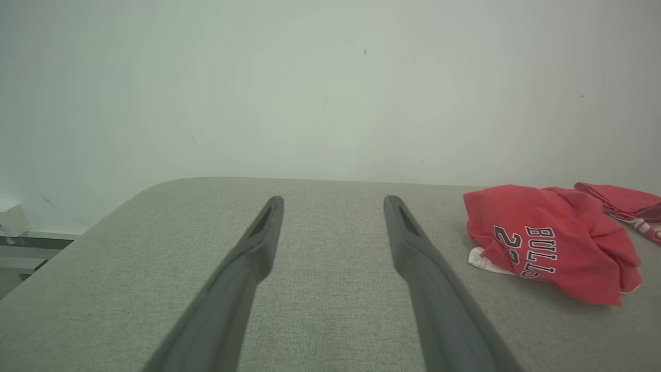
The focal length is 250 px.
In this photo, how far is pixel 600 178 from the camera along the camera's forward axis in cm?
71.5

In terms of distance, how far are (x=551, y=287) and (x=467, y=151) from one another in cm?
47.6

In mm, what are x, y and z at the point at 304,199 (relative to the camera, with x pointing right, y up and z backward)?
(-43, -4, -407)

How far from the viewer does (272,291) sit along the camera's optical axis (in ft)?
0.81

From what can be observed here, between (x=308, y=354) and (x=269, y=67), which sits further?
(x=269, y=67)

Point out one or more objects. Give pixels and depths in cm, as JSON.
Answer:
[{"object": "red garment", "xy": [552, 243], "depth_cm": 24.2}]

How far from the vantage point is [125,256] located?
28.2 centimetres

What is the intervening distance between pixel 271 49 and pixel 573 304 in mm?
663

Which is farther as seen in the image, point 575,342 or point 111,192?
point 111,192

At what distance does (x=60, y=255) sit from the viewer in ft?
0.96

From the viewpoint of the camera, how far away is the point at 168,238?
31.2 cm

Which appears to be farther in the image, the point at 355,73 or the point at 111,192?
the point at 111,192

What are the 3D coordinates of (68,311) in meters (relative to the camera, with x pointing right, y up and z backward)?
(-0.247, -0.108, -0.218)

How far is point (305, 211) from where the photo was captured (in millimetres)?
373

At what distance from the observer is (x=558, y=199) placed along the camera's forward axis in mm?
272

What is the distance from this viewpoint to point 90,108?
58.1 centimetres

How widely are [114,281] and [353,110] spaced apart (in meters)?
0.55

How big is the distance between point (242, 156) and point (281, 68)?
23.7 cm
